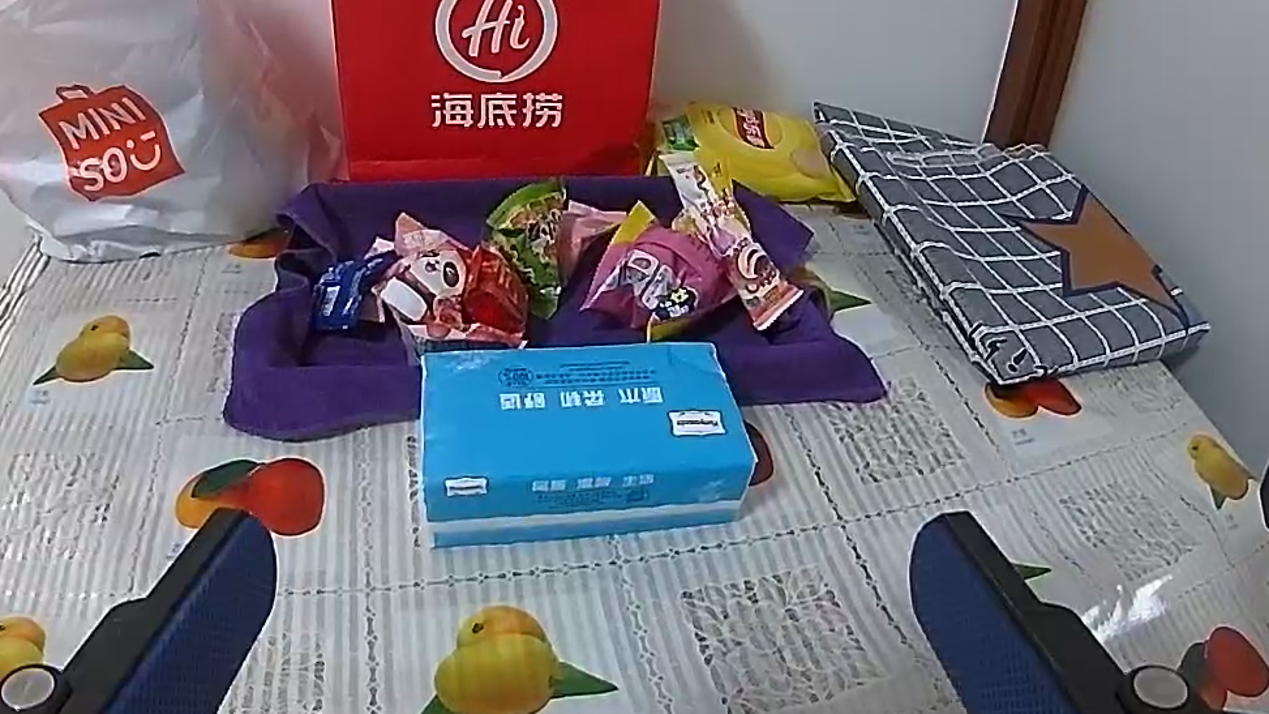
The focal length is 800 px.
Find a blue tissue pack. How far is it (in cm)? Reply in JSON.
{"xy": [537, 444], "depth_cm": 35.9}
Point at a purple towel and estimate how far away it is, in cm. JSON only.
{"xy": [298, 385], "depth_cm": 41.1}
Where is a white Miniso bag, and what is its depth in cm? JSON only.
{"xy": [110, 78], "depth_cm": 43.6}
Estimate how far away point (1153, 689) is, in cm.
6.3
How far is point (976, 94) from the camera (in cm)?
79.1
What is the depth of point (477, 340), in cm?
42.2
